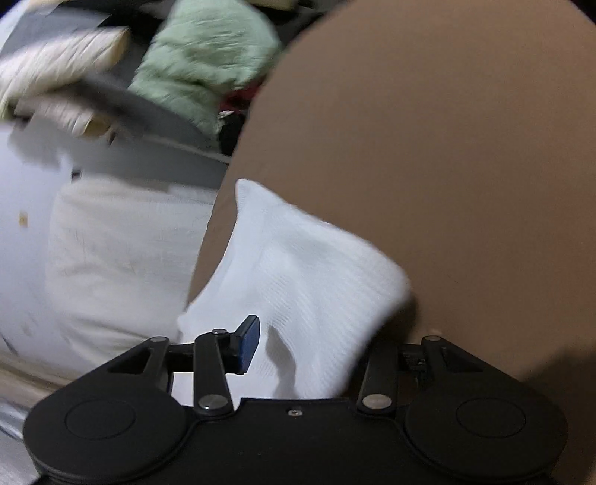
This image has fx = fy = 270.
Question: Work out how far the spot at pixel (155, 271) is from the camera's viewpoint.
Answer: 76.7 cm

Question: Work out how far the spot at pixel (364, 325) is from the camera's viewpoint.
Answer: 10.5 cm

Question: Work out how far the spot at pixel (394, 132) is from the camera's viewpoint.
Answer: 17.1 cm

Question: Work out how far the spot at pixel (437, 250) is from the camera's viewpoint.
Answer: 12.7 cm

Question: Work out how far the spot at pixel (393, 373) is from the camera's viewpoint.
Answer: 6.9 cm

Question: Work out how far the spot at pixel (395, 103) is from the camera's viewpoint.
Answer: 17.6 cm

